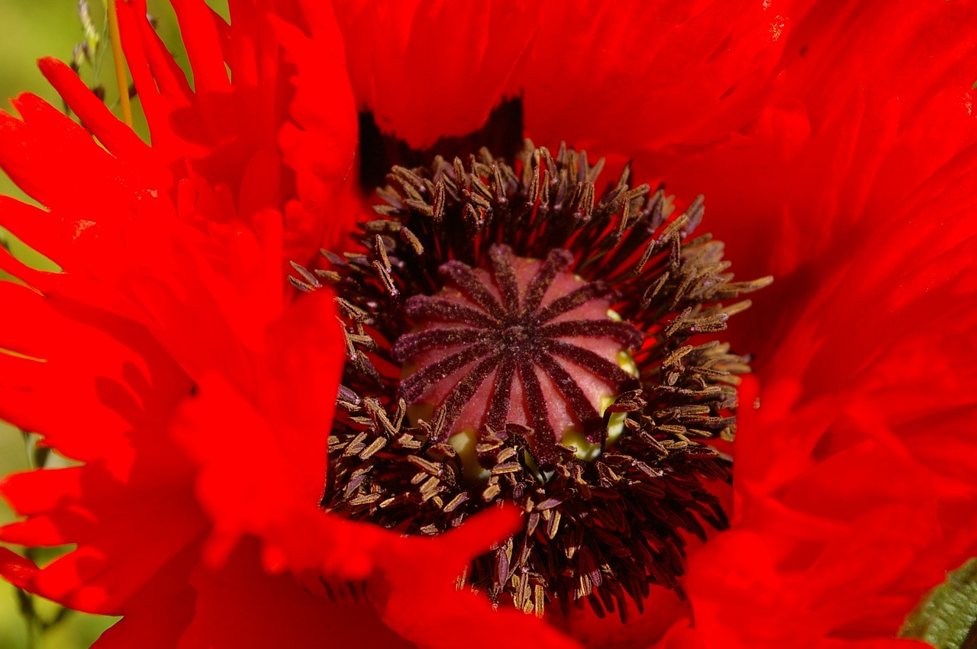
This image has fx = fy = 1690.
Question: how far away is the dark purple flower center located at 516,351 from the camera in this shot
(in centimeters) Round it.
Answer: 15

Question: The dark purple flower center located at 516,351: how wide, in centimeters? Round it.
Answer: 2

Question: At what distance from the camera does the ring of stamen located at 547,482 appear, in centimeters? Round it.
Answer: 15

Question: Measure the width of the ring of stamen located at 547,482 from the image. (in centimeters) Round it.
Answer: 4

